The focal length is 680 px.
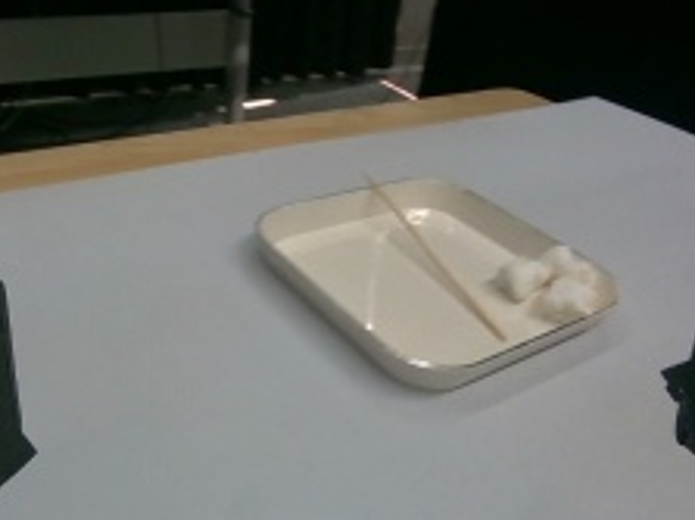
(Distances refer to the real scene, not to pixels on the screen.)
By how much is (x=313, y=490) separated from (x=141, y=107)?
2.10m

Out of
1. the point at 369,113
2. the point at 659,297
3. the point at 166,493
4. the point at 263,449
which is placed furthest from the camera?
the point at 369,113

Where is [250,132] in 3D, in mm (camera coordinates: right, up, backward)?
(-82, 107, -567)

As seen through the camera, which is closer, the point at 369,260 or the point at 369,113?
the point at 369,260

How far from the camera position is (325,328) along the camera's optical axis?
0.32 m

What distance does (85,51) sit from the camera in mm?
1642

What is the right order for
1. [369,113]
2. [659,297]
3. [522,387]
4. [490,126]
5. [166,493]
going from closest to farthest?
[166,493], [522,387], [659,297], [490,126], [369,113]

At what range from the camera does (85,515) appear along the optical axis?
215 millimetres

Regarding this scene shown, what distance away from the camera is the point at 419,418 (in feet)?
0.92

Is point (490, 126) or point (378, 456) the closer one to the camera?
point (378, 456)

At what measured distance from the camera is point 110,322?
300 mm

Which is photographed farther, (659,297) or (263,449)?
(659,297)

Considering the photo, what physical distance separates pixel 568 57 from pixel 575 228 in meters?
0.84

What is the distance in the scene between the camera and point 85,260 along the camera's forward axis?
13.39 inches

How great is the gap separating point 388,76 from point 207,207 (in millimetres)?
2356

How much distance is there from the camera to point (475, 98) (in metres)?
0.70

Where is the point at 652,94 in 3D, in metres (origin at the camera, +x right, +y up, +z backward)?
(0.449, 0.244, -1.055)

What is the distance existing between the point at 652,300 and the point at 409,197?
0.491ft

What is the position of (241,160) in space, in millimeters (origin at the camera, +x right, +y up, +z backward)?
(-75, 70, -472)

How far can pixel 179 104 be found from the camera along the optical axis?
2.20 m

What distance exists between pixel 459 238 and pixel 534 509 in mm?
194

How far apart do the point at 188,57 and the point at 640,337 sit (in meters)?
1.66

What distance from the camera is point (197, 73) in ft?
7.36
